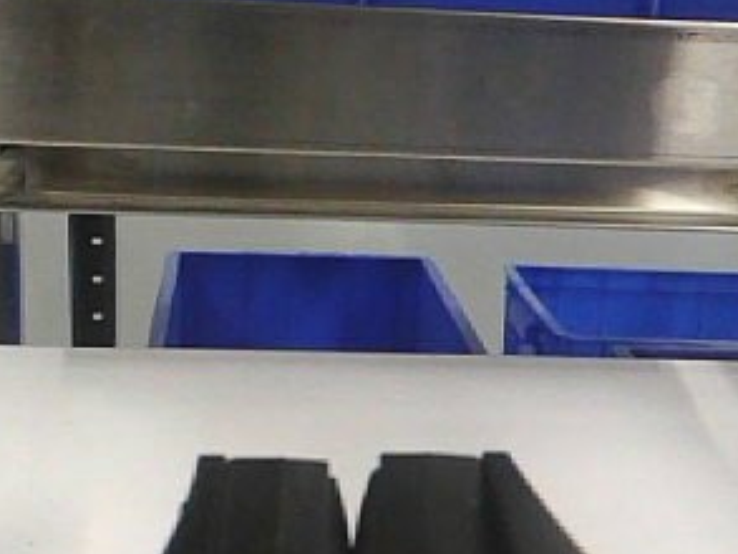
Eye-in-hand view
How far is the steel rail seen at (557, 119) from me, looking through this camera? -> About 57.5 cm.
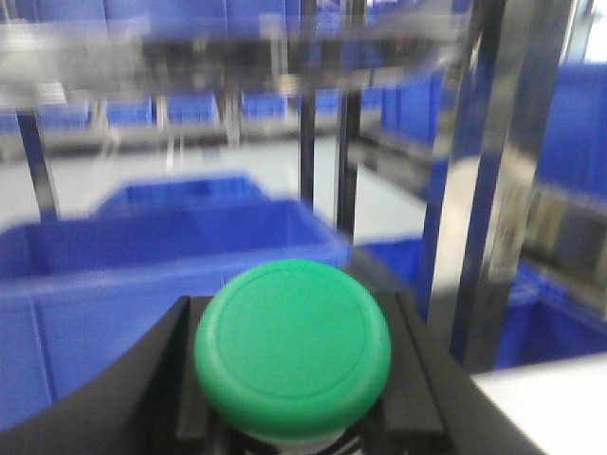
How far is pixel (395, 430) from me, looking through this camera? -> About 7.4 cm.
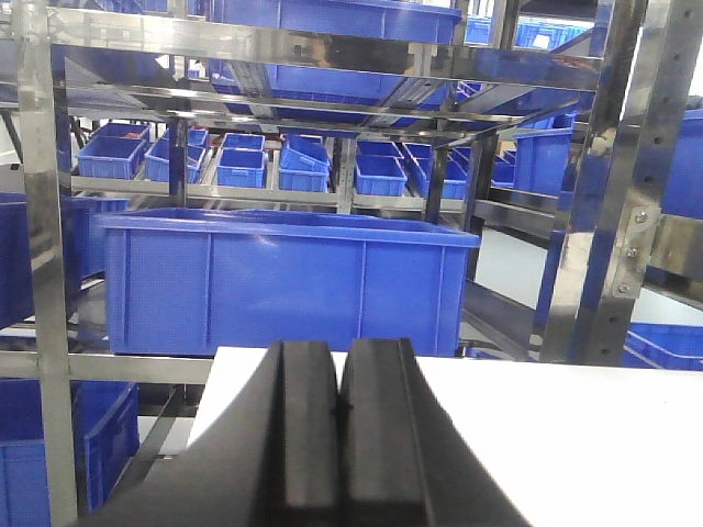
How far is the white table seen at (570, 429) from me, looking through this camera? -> About 51.2 cm.
